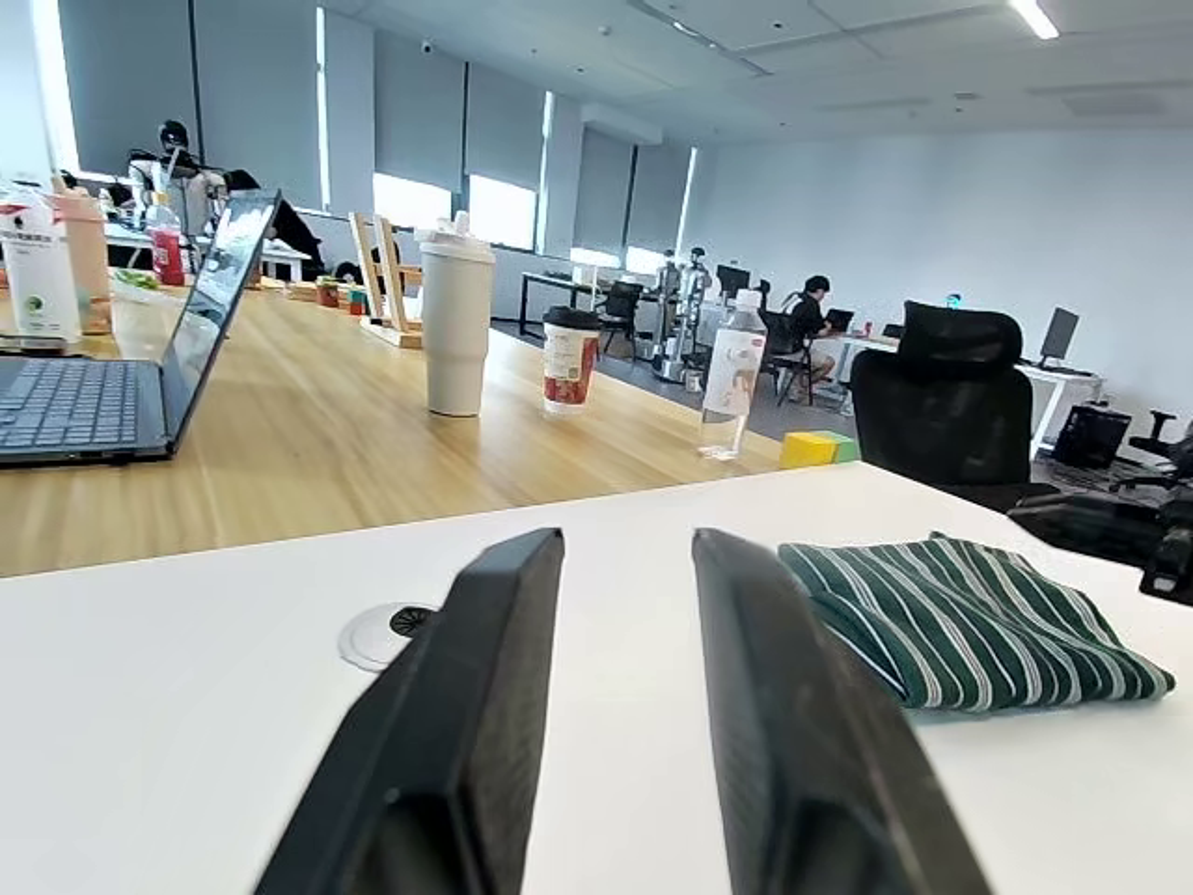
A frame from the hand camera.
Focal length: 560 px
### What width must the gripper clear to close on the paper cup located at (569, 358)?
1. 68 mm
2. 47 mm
1

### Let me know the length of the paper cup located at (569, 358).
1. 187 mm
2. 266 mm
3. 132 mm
3

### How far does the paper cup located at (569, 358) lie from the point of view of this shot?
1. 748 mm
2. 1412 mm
1

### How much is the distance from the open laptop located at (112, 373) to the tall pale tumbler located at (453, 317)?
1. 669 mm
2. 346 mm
2

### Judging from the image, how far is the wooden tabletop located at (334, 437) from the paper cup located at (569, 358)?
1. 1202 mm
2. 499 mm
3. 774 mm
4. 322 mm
4

